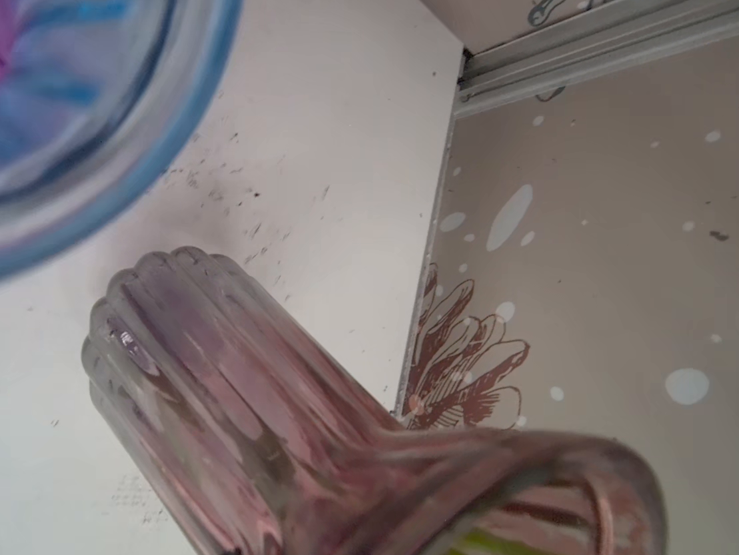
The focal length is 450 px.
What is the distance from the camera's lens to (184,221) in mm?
281

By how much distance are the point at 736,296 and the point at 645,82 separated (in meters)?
0.186

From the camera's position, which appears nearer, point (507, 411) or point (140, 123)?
point (140, 123)

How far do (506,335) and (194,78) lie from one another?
13.63 inches

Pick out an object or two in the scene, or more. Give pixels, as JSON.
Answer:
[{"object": "pink vase", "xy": [215, 409]}]

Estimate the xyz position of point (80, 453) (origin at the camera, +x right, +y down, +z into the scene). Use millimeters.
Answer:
(-172, 99, 231)

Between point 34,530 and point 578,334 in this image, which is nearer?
point 34,530

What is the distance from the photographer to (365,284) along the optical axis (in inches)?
16.08

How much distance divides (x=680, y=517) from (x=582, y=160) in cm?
27.7

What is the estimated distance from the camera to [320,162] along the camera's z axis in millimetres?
367

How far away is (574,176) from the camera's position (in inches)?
18.42

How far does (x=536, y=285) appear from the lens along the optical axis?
459mm

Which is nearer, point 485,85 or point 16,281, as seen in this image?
point 16,281

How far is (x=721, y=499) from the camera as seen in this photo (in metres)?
0.339

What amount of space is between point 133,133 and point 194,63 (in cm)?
6.3

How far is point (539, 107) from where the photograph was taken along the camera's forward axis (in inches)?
20.25

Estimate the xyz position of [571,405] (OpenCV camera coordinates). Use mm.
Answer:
(159, 101, 412)

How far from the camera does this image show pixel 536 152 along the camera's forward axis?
1.642 ft
